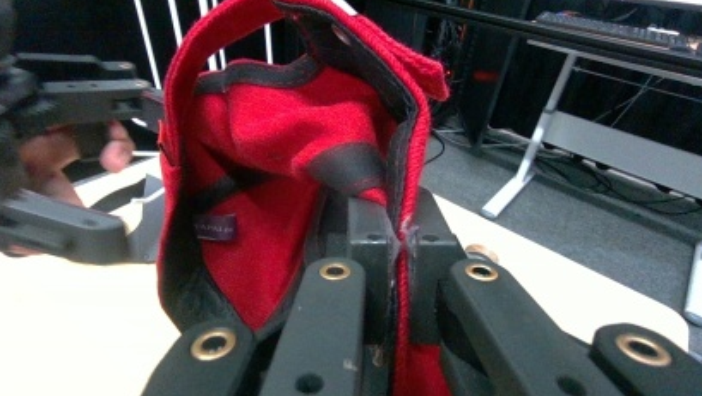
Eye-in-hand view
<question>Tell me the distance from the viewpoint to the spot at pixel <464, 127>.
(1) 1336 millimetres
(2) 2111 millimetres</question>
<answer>2</answer>
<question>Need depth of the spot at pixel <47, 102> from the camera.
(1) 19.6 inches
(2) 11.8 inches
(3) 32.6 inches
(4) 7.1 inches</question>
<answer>4</answer>
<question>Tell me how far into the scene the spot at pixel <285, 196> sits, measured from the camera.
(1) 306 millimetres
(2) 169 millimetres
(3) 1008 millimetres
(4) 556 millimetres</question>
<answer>2</answer>
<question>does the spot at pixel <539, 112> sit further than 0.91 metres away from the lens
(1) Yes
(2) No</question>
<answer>1</answer>
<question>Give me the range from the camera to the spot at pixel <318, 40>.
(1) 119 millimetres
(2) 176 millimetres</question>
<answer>1</answer>
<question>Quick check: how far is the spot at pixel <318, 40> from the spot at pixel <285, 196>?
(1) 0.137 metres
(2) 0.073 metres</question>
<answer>2</answer>
